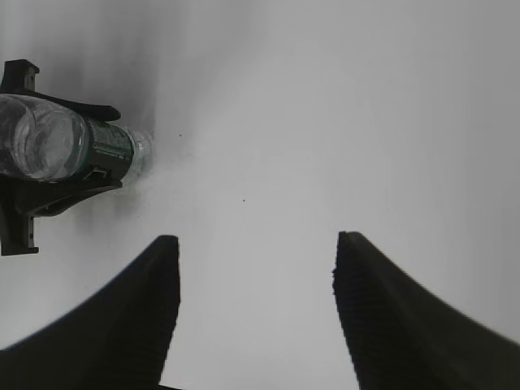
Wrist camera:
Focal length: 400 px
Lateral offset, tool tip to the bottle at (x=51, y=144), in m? left by 0.132 metres
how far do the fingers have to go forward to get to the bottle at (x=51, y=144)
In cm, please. 15.2 centimetres
